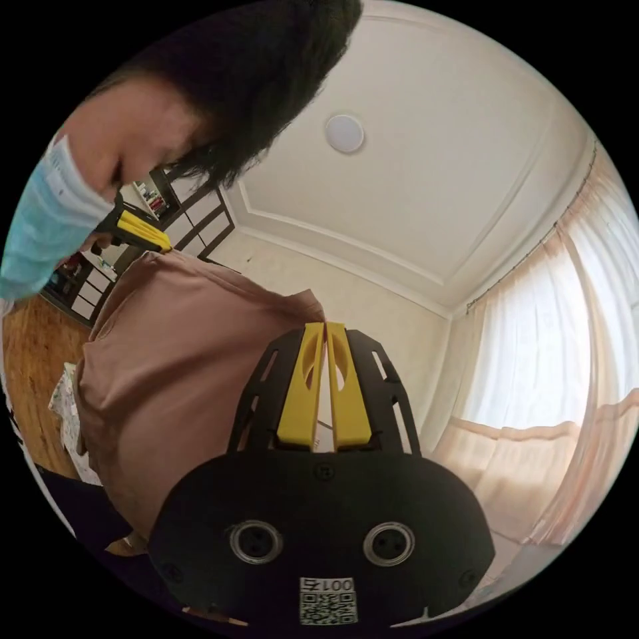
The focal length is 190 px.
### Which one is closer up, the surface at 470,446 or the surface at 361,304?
the surface at 470,446

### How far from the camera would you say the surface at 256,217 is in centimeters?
279 cm

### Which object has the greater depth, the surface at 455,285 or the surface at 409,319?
the surface at 409,319

